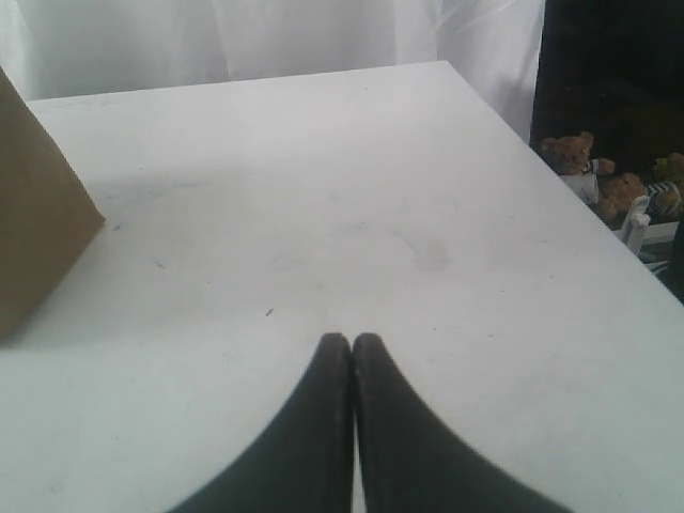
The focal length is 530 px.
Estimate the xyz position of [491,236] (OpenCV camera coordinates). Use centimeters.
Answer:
(11.6, 0.2, 41.0)

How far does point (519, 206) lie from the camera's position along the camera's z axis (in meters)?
0.442

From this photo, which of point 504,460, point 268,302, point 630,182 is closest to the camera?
point 504,460

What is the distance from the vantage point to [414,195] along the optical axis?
1.522 ft

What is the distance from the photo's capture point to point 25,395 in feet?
1.007

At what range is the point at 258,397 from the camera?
30.0 centimetres

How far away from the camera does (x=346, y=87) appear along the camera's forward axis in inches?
26.58

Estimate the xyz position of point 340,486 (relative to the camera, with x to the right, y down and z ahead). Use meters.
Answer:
(0.000, 0.031, 0.065)

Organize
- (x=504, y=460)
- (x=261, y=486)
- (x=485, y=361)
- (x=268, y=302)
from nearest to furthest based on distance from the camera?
(x=261, y=486) → (x=504, y=460) → (x=485, y=361) → (x=268, y=302)

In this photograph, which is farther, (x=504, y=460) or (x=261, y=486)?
(x=504, y=460)

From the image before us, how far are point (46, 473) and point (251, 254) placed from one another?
0.623ft

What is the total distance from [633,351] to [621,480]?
0.088 metres

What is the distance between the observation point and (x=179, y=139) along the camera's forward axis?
572 millimetres

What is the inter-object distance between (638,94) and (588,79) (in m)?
0.254

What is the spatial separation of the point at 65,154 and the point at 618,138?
6.958 ft

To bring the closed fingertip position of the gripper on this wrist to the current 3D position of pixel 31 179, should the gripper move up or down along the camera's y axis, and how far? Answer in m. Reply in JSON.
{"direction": "up", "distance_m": 0.071}

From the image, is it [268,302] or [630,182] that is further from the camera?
[630,182]

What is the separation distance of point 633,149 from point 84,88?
1.981m

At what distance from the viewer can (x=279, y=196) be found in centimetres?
47.2

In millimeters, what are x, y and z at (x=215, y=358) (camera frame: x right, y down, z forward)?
(-77, 77, 324)

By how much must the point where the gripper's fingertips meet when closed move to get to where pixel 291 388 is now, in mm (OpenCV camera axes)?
(-31, 55, 184)

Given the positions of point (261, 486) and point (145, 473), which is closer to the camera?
point (261, 486)

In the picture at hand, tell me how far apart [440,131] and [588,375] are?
321 millimetres

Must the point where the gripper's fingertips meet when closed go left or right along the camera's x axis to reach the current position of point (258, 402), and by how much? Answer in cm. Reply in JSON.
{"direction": "left", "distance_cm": 4.8}

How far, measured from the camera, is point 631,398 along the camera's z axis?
28.9 cm

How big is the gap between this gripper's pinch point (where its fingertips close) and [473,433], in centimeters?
18.4

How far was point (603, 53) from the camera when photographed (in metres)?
2.580
